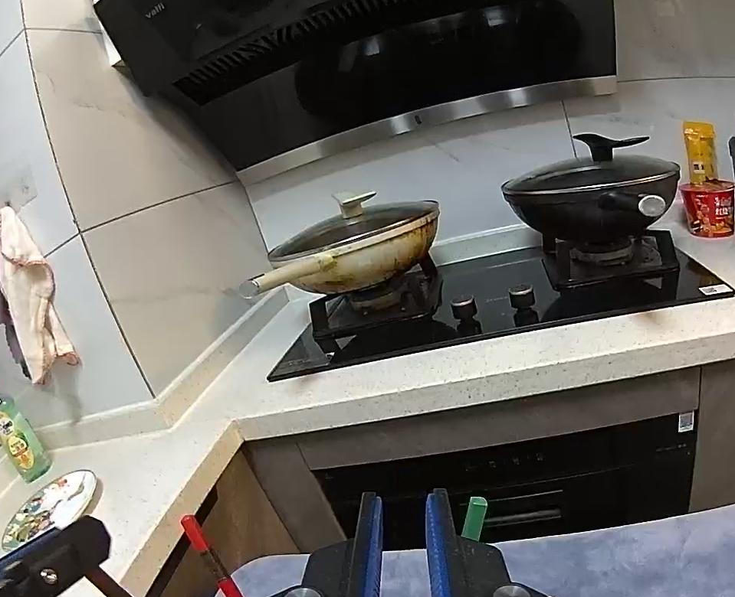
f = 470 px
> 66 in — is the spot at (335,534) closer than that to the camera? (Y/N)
Y
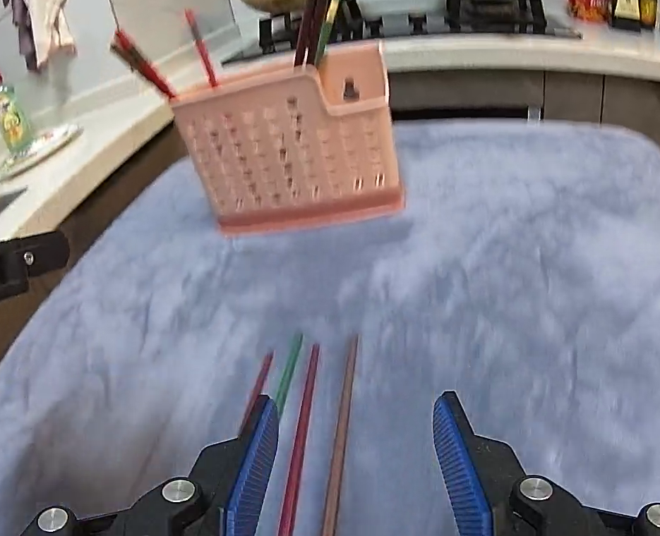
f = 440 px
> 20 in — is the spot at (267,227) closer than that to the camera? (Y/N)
Y
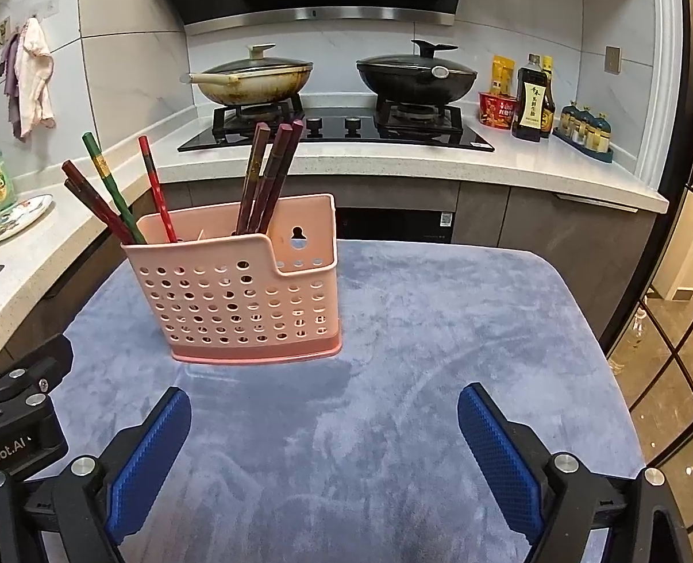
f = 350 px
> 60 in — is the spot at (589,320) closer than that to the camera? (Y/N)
Y
